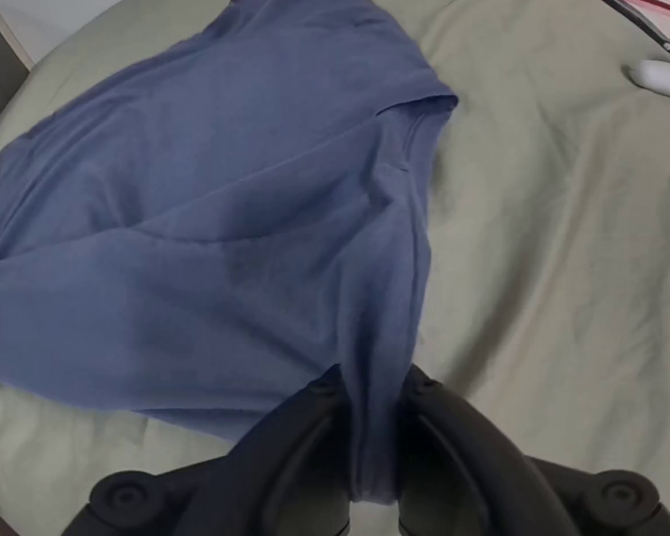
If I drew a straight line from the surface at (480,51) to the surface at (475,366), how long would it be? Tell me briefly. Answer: ~23.9 centimeters
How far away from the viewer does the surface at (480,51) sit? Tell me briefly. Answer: 20.7 centimeters, roughly.
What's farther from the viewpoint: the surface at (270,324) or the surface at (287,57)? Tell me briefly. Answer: The surface at (287,57).
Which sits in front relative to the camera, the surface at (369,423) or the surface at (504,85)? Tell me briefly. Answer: The closer one is the surface at (369,423).
